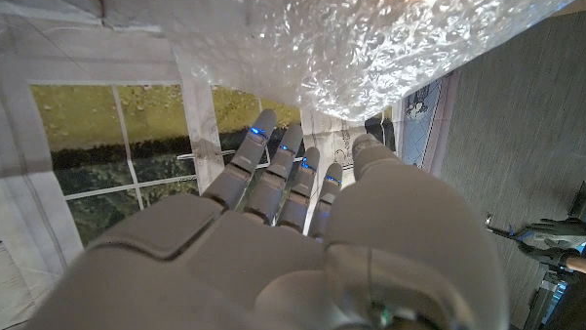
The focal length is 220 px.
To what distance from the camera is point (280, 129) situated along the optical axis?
1.246 ft

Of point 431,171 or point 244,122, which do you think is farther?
point 431,171

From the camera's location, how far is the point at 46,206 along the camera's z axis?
0.868 ft

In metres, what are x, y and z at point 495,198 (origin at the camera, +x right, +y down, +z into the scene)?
(1.421, 0.220, 1.485)

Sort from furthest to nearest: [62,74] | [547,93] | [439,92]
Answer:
[547,93] → [439,92] → [62,74]

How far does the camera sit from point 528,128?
51.58 inches

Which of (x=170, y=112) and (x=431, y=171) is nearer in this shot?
(x=170, y=112)

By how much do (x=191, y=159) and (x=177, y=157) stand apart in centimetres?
1.8

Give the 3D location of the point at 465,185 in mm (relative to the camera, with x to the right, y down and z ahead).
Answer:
(1280, 146, 1580)

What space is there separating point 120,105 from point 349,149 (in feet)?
1.278

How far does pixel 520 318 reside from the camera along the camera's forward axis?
1386 mm

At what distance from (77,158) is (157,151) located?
0.084 meters

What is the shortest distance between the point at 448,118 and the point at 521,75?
3.351ft

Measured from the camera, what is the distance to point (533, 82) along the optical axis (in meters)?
1.252

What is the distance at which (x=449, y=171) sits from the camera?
1.601 meters

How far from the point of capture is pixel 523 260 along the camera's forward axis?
1385 mm

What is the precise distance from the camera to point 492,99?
137.5 centimetres

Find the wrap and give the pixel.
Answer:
(371, 42)
